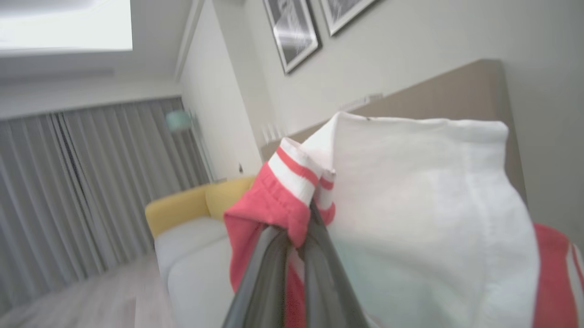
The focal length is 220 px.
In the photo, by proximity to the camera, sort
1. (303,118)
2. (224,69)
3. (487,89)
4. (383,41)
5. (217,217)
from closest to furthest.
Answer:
(487,89) < (383,41) < (303,118) < (224,69) < (217,217)

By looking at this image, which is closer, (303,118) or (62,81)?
(303,118)

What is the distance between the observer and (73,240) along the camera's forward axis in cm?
256.4

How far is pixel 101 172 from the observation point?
9.176 ft

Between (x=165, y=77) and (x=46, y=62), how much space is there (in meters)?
1.314

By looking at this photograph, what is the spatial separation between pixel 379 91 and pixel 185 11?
2.167 metres

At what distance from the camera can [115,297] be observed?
1835 millimetres

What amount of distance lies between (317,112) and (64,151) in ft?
10.302

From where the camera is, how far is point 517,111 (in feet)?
2.657

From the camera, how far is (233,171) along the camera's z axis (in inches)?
99.49

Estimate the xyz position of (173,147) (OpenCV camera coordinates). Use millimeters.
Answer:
(-1778, -395, 3318)

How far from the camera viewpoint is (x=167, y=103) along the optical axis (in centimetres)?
333.7

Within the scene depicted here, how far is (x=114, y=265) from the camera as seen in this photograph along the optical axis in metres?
2.755

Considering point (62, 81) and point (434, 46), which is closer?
point (434, 46)

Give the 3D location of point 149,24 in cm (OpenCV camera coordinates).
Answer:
(-146.2, -152.8, 220.5)

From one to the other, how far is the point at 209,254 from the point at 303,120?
1.165 meters

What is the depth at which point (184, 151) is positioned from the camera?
133.65 inches

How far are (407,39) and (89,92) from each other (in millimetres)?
3609

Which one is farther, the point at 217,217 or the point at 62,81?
the point at 62,81

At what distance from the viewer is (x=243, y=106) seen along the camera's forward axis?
6.198 ft

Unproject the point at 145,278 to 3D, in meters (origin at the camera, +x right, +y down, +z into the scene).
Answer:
(-1.401, 1.007, 2.082)

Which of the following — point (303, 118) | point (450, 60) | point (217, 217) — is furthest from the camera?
point (217, 217)

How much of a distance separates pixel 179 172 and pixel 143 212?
0.738 m
